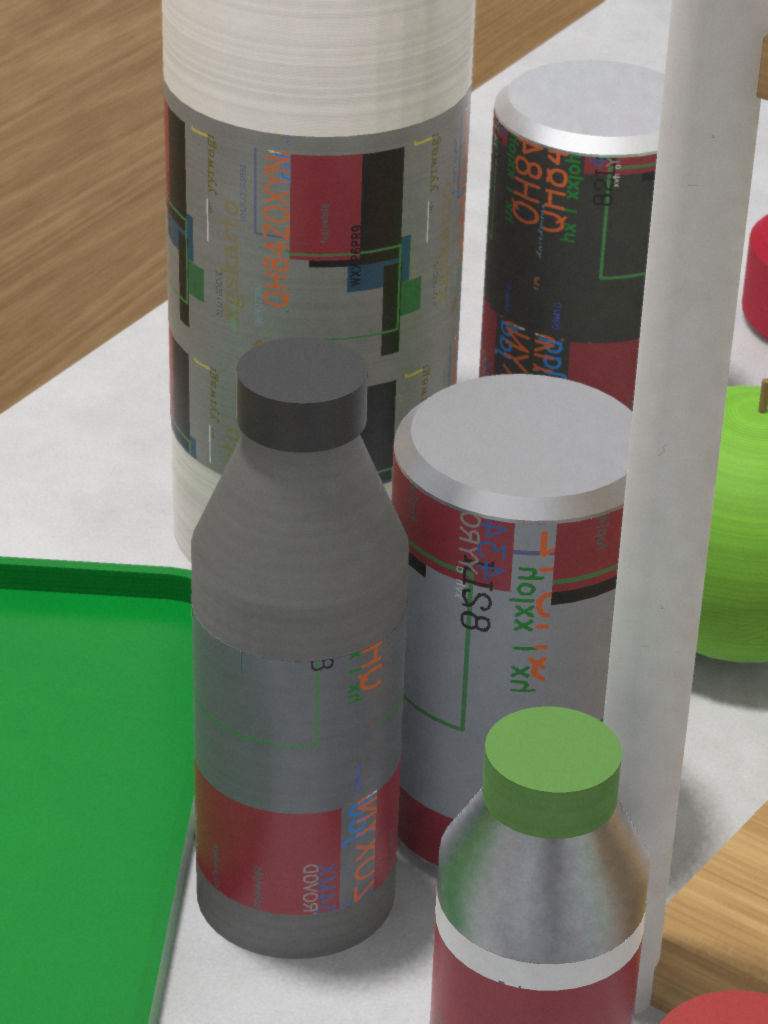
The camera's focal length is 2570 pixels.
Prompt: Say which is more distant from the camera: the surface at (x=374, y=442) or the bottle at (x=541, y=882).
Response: surface at (x=374, y=442)

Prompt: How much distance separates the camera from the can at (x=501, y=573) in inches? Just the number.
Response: 24.3

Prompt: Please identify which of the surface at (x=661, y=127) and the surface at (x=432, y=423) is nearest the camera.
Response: surface at (x=661, y=127)

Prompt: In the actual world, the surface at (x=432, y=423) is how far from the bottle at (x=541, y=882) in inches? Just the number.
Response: 5.1

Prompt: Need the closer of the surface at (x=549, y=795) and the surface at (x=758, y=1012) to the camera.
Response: surface at (x=758, y=1012)

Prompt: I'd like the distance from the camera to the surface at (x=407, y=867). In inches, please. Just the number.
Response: 26.8

